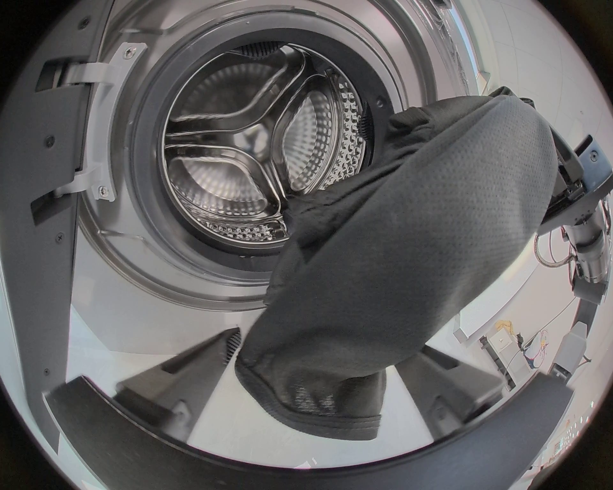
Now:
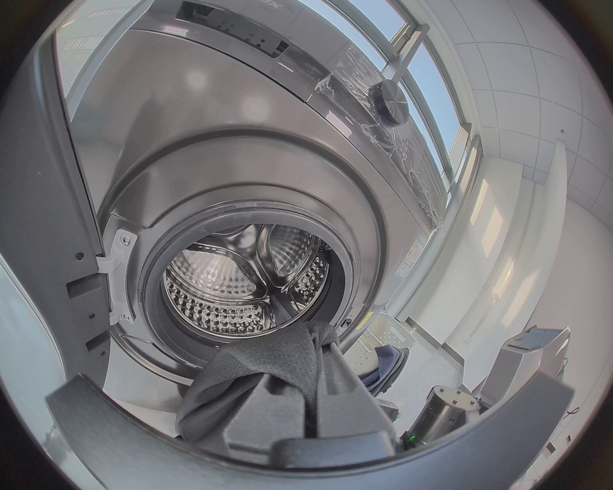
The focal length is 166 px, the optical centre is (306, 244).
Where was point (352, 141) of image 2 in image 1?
out of view
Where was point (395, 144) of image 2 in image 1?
out of view
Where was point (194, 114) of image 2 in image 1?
out of view
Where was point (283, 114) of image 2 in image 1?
out of view
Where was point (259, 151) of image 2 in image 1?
out of view
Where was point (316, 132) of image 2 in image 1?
out of view
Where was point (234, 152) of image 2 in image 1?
out of view
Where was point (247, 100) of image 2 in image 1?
out of view
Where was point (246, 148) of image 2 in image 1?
out of view
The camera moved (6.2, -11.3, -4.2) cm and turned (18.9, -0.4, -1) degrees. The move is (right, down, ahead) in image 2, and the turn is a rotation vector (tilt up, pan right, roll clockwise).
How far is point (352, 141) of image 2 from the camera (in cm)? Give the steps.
Match in image 1: out of view, so can't triangulate
Depth by eye ≈ 16.2 cm
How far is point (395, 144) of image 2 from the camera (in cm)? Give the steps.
Match in image 1: out of view, so can't triangulate
Depth by eye ≈ 17.8 cm
